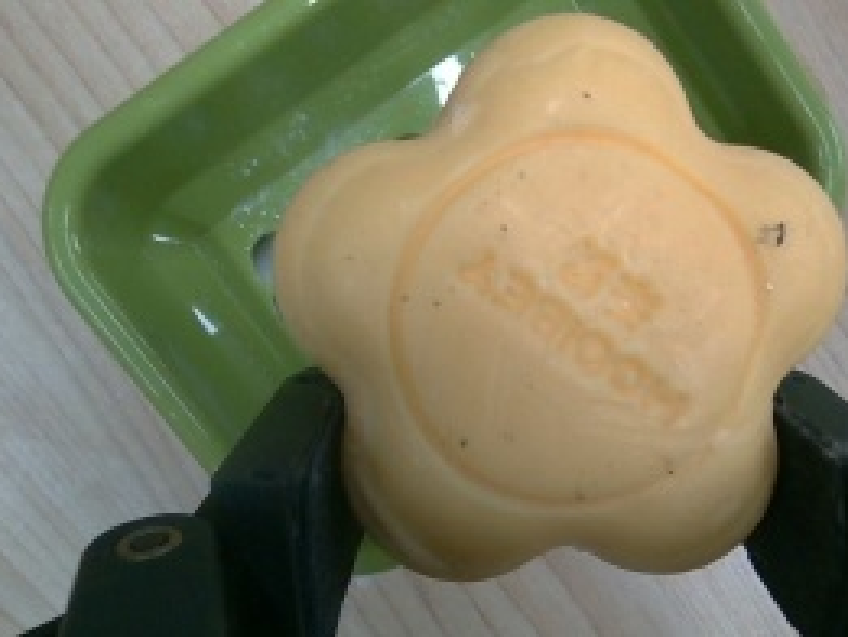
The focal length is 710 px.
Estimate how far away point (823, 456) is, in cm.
7.4
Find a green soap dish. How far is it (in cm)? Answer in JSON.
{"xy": [326, 73], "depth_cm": 13.5}
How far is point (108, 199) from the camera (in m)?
0.12
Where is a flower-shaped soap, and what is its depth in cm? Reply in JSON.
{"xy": [560, 268], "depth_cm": 6.7}
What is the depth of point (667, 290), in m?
0.07
